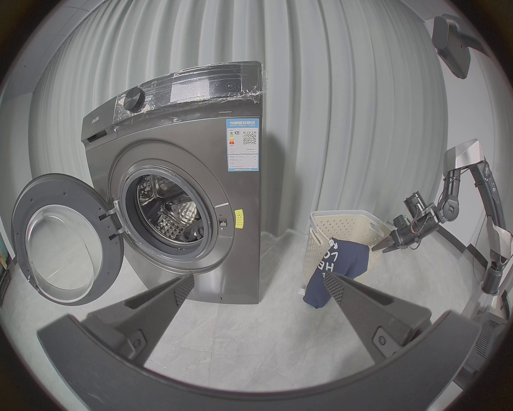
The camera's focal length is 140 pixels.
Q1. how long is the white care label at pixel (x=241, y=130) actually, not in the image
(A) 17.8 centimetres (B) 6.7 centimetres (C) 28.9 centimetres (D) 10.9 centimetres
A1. D

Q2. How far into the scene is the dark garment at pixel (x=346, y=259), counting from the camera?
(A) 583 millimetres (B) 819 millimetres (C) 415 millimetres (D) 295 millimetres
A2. C

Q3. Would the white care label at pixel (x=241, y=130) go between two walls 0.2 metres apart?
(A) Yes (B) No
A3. A

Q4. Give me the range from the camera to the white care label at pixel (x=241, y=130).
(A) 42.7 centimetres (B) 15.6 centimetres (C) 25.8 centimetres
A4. C

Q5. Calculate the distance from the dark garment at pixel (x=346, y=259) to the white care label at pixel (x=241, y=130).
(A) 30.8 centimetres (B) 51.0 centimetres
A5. B

